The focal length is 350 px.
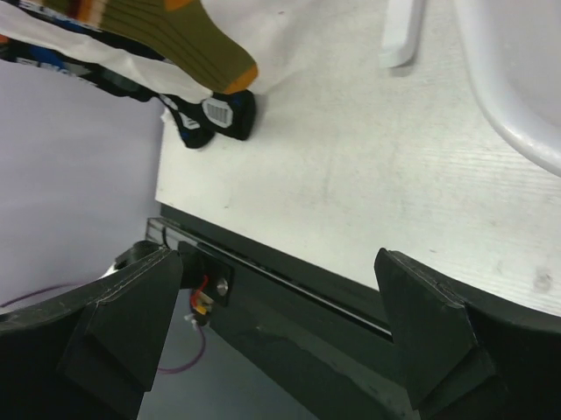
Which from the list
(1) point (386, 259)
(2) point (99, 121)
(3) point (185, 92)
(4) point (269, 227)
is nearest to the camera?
(1) point (386, 259)

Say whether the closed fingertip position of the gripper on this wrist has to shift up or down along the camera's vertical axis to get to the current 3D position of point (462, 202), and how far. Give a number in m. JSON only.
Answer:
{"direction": "up", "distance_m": 0.024}

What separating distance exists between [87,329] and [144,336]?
0.036 metres

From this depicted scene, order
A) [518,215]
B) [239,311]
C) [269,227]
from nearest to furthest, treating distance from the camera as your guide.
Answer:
[518,215], [269,227], [239,311]

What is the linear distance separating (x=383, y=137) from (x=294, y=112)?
15.3 cm

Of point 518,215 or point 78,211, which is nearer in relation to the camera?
point 518,215

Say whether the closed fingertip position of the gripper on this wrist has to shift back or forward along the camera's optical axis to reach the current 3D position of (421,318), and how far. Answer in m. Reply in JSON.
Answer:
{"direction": "back", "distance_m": 0.044}

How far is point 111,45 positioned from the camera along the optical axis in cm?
38.5

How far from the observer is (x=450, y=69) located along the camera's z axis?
317 millimetres

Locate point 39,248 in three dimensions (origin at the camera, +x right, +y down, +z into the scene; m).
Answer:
(-0.499, 0.084, 0.711)

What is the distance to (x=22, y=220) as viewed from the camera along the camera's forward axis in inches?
26.93

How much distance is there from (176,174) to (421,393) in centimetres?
71.6

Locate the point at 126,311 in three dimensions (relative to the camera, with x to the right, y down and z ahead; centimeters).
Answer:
(-4.4, 3.0, 9.9)

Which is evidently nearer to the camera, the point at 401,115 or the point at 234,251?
the point at 401,115

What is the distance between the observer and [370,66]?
0.386m

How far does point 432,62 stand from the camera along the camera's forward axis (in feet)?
1.086

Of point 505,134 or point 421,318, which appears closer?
point 421,318

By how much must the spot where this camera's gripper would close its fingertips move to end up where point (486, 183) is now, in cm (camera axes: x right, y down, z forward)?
(17.9, -4.0, 14.1)

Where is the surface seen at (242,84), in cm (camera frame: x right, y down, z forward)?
(-5.1, -17.5, 48.3)

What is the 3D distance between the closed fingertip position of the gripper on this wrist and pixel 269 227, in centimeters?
35.6

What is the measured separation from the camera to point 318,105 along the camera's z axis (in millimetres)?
443

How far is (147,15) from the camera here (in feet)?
1.210

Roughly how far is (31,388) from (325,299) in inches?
15.09

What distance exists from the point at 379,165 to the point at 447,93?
0.311ft

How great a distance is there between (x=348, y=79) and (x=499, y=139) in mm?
187

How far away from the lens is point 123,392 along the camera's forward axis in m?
0.097

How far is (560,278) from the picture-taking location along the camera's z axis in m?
0.251
